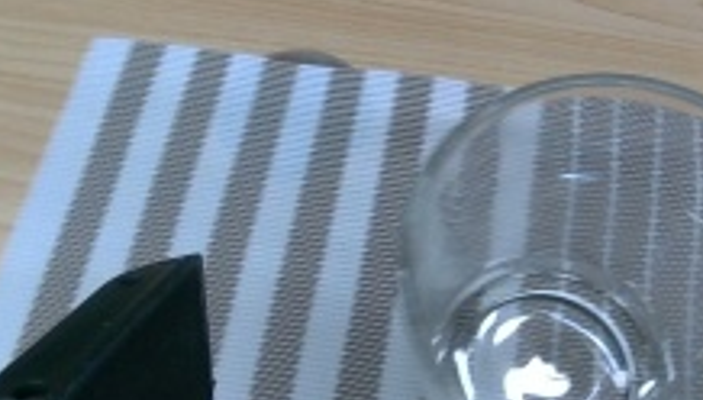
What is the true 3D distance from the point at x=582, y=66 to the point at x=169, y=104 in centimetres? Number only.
13.5
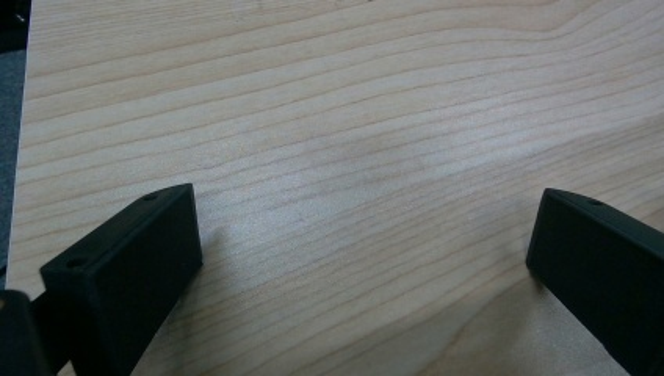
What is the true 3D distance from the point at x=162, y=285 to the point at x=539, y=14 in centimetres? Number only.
16.8
